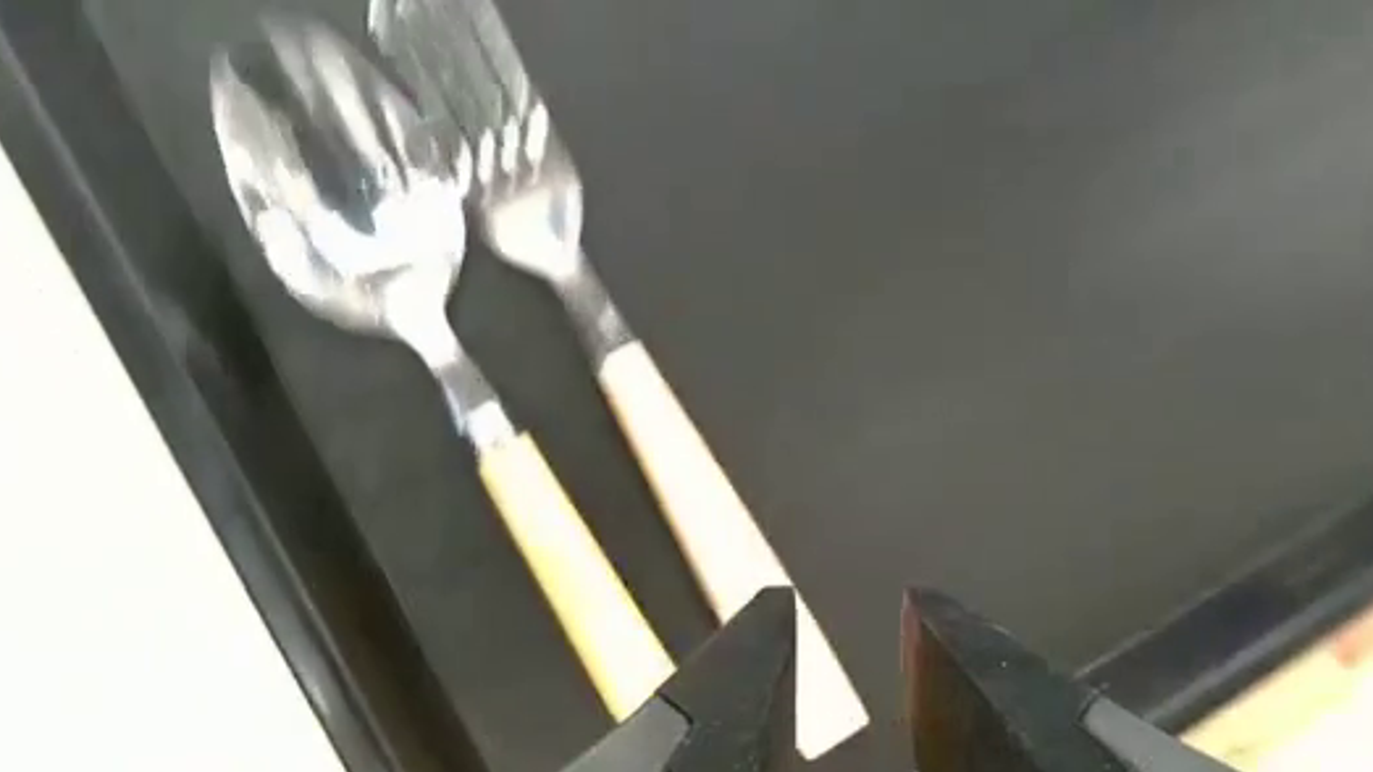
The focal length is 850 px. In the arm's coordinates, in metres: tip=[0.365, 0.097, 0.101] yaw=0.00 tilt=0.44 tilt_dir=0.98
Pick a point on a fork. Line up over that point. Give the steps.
Fork: pixel (697, 513)
Going straight down, the gripper lands at: (715, 563)
Offset right in the image: about -0.005 m
Offset up in the image: about 0.013 m
Image right, in the arm's axes = (cos(yaw), sin(yaw)) = (cos(0.00), sin(0.00)) = (1.000, 0.000)
Image up, in the arm's axes = (-sin(yaw), cos(yaw)) = (0.000, 1.000)
Move = offset right * image right + offset up * image up = -0.005 * (1.000, 0.000) + 0.013 * (0.000, 1.000) = (-0.005, 0.013) m
Goal = tip + move = (0.365, 0.097) + (-0.005, 0.013) = (0.360, 0.110) m
Length of the move = sqrt((-0.005)^2 + 0.013^2) = 0.014 m
Already lined up (within 0.02 m)? 0.014 < 0.02, so yes
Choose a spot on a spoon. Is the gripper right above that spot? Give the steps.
Spoon: pixel (526, 513)
Going straight down, the gripper lands at: (715, 563)
Offset right in the image: about -0.045 m
Offset up in the image: about 0.013 m
Image right, in the arm's axes = (cos(yaw), sin(yaw)) = (cos(0.00), sin(0.00)) = (1.000, 0.000)
Image up, in the arm's axes = (-sin(yaw), cos(yaw)) = (0.000, 1.000)
Move = offset right * image right + offset up * image up = -0.045 * (1.000, 0.000) + 0.013 * (0.000, 1.000) = (-0.045, 0.013) m
Goal = tip + move = (0.365, 0.097) + (-0.045, 0.013) = (0.320, 0.110) m
Length of the move = sqrt((-0.045)^2 + 0.013^2) = 0.047 m
Lined up (within 0.02 m)? 0.047 >= 0.02, so no
